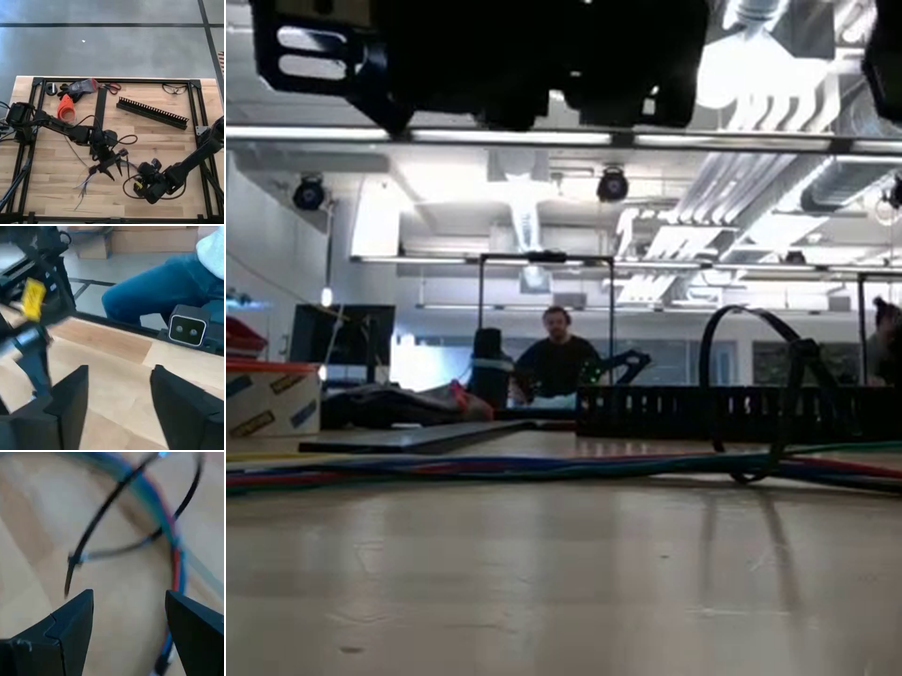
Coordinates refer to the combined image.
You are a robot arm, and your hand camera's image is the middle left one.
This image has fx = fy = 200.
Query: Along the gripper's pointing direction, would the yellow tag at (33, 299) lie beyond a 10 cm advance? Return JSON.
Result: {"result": false}
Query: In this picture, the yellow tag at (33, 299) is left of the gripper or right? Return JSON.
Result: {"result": "left"}
